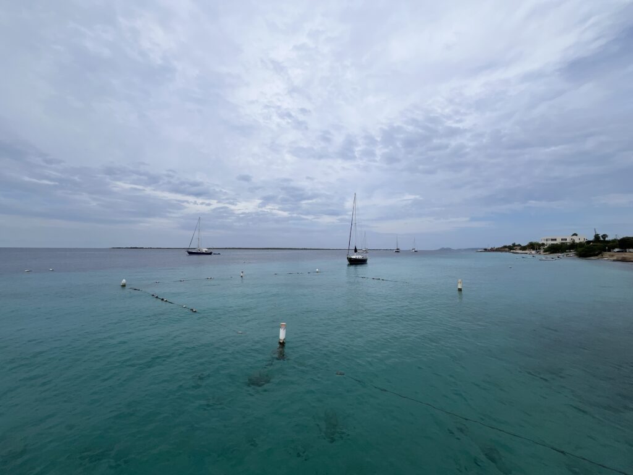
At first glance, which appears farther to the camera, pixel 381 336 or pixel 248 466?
pixel 381 336

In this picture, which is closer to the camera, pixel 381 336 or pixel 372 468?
pixel 372 468

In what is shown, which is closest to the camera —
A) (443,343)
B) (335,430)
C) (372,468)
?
(372,468)

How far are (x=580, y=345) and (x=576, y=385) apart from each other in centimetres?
657

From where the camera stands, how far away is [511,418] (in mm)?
9438

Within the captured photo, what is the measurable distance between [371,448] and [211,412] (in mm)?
5483

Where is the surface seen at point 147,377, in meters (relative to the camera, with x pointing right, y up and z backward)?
(-7.39, -6.12, -12.20)

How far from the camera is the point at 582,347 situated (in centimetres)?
1606

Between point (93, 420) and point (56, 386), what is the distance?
396 centimetres

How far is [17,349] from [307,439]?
17.5 meters

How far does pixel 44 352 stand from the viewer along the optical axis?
49.2ft

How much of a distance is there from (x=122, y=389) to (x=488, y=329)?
70.2ft

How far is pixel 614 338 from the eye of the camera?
1766 cm

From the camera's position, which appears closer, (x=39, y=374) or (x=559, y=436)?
(x=559, y=436)

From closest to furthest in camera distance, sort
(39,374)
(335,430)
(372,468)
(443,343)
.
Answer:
(372,468)
(335,430)
(39,374)
(443,343)

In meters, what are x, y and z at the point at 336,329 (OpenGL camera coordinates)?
(1.41, -6.48, -19.59)

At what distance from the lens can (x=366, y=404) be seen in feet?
33.8

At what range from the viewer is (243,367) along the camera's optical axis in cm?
1334

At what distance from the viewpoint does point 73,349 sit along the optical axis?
610 inches

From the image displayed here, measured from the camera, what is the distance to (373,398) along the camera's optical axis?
10.7 m

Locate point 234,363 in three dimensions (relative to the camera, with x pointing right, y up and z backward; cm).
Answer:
(-404, -623, -1376)

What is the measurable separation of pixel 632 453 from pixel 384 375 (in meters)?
7.53

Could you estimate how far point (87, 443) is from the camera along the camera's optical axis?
8.12m
